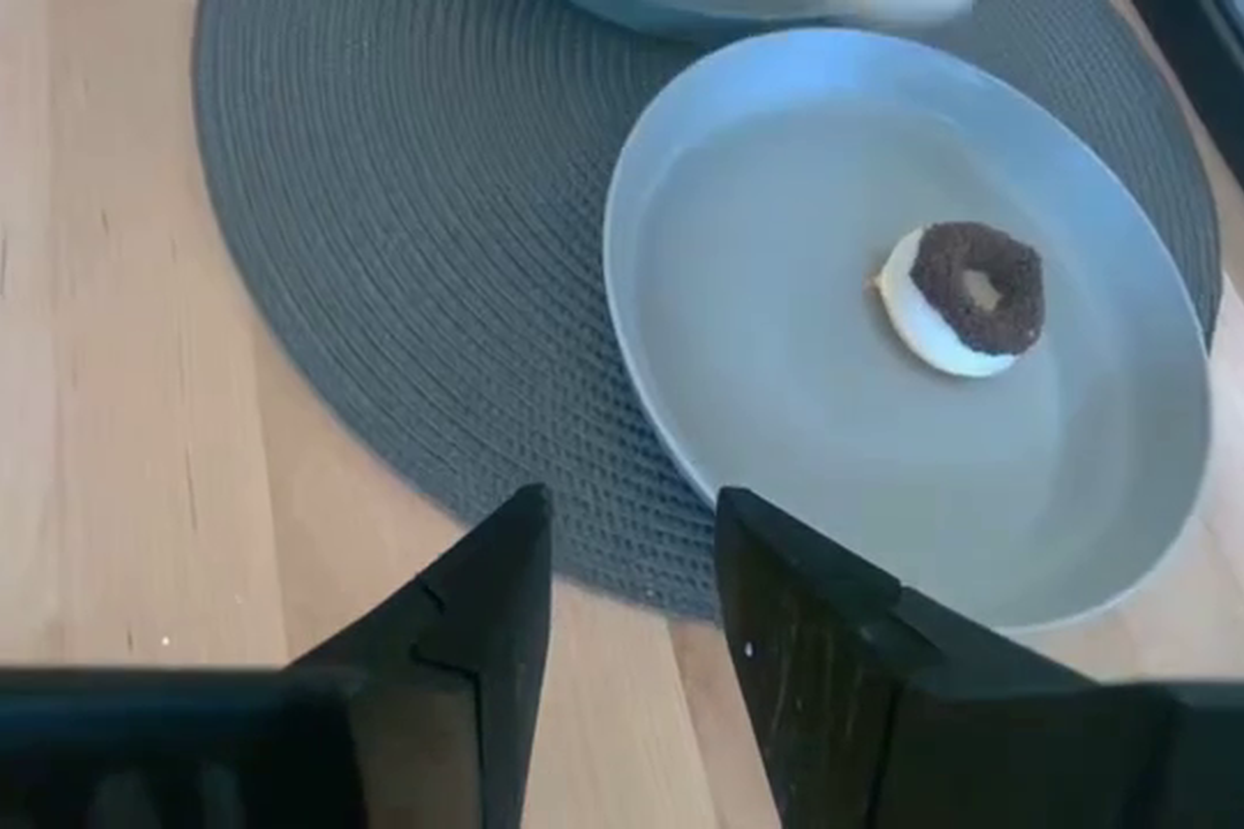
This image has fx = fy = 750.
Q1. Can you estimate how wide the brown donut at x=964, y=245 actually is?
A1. The estimated width of the brown donut at x=964, y=245 is 0.042 meters.

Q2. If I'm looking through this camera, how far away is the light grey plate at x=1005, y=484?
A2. In this image, the depth of the light grey plate at x=1005, y=484 is roughly 0.224 meters.

